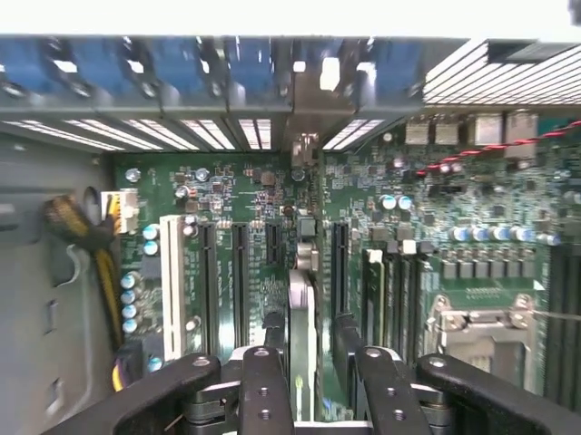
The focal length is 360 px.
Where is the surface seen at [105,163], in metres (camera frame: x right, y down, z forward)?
(-0.109, -0.035, 0.211)

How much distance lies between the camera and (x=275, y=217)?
221mm

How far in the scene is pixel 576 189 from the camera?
0.749 ft

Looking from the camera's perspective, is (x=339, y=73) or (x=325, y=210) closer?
(x=339, y=73)

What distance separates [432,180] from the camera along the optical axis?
0.726 ft

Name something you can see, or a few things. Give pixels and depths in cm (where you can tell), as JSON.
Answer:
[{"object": "CPU socket", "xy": [480, 331], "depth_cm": 22.7}, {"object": "gpu", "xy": [300, 317]}, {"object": "motherboard", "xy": [255, 199], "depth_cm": 21.9}]

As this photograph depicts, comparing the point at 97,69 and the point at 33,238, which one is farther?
the point at 33,238

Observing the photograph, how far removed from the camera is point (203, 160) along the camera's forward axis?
21.7 centimetres

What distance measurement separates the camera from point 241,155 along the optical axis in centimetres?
21.7

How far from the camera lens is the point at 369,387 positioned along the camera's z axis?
8.6cm

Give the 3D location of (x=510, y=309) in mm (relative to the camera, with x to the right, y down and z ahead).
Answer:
(144, 57, 230)

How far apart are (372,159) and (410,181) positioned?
28 mm

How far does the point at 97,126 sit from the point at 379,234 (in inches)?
6.34

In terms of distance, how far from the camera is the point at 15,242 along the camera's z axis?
141mm

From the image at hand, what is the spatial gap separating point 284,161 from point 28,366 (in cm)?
16.1

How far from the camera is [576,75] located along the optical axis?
0.14 m

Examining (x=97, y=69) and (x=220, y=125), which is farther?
(x=220, y=125)

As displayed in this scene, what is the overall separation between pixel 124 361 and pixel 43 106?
0.15 meters
